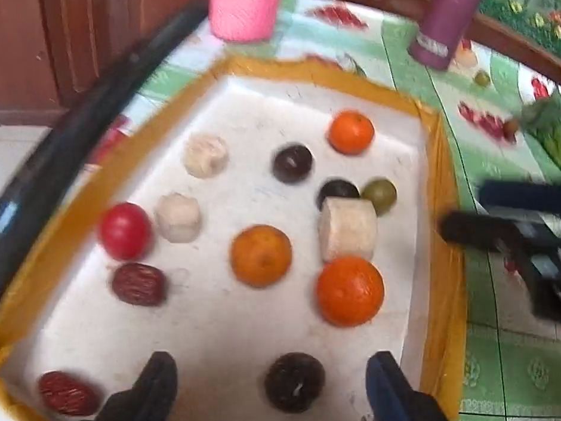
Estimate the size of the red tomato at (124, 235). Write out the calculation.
True size ≈ 2.9 cm
Edge pixels: (121, 203), (128, 261)
Size in pixels = √((128 - 121)² + (261 - 203)²) = 58 px
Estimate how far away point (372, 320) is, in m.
0.193
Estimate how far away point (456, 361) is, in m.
0.136
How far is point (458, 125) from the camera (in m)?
0.336
